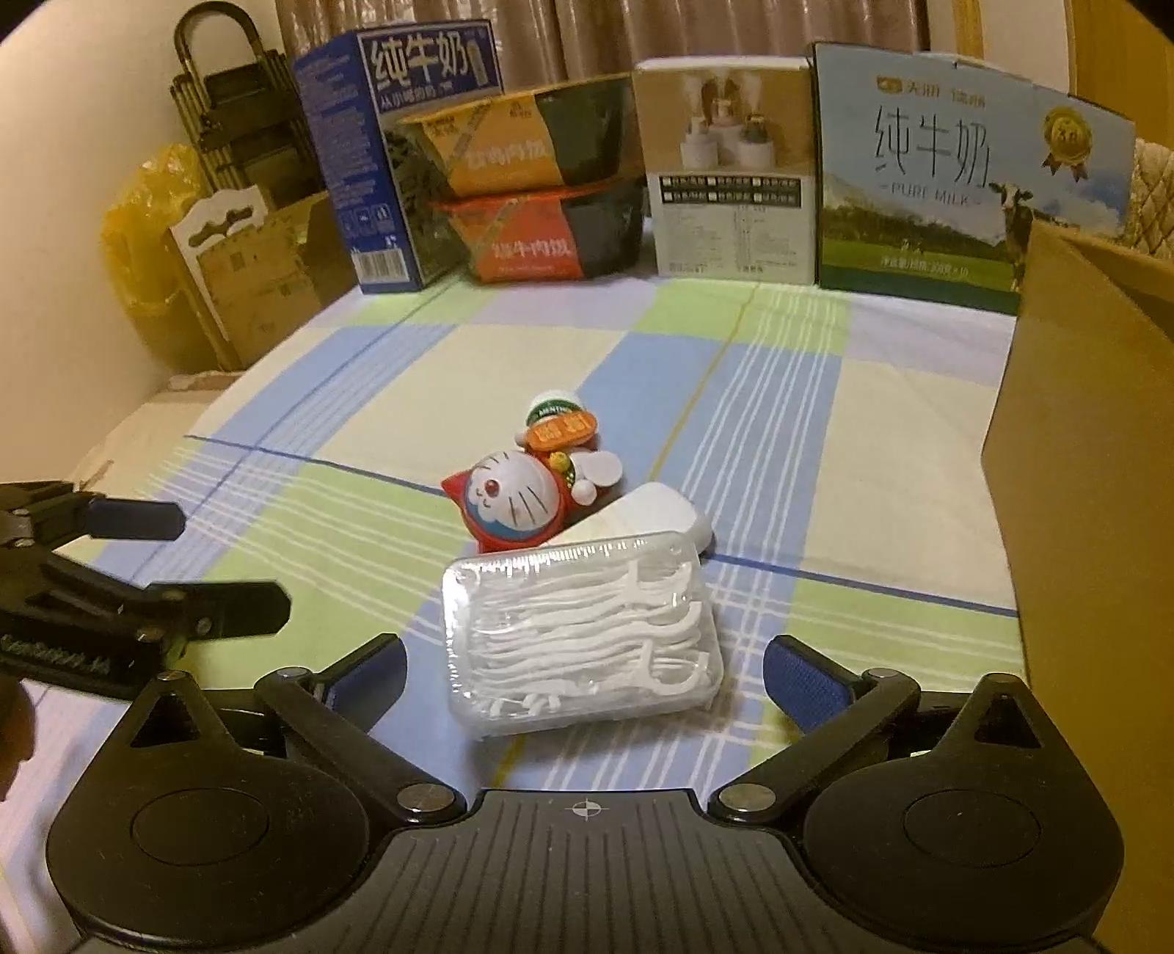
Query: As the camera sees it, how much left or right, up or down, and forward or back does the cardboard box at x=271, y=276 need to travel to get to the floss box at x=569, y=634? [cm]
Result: 65.6 cm to the right / 52.6 cm down / 78.5 cm back
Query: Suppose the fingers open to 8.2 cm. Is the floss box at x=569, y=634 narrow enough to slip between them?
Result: yes
